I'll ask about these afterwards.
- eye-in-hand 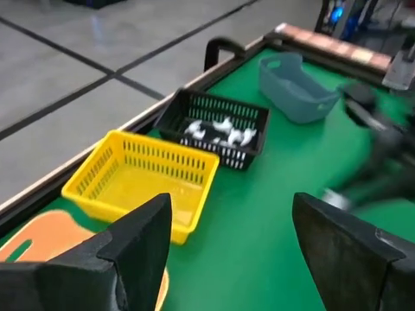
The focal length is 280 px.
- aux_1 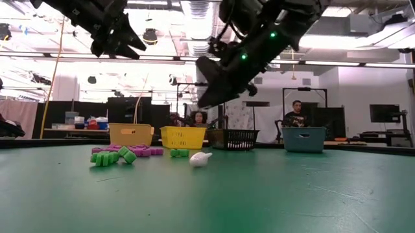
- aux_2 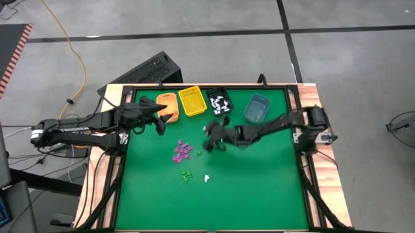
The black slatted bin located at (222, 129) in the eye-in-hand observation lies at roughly 47 centimetres from the camera.
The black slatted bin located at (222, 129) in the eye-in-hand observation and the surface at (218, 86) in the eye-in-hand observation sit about 14 centimetres from each other.
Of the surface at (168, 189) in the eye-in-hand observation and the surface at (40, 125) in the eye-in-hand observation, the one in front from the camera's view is the surface at (168, 189) in the eye-in-hand observation.
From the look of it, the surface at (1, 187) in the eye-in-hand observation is 134 centimetres from the camera.
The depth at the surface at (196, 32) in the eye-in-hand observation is 273 centimetres.
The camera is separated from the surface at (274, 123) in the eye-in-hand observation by 51 centimetres.
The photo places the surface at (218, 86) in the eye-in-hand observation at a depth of 57 centimetres.
